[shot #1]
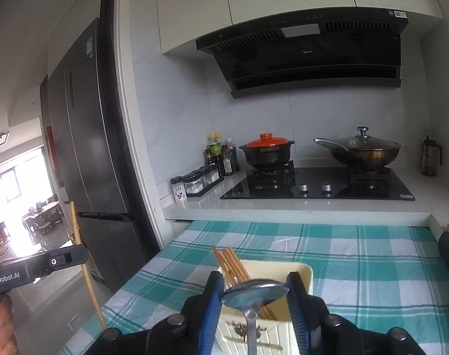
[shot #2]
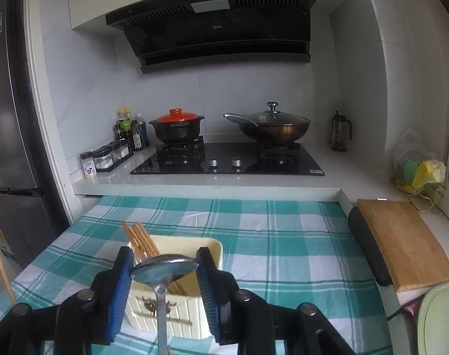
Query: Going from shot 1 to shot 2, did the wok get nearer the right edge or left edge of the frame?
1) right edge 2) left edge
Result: 2
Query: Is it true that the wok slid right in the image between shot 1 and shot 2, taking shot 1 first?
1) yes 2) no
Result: 2
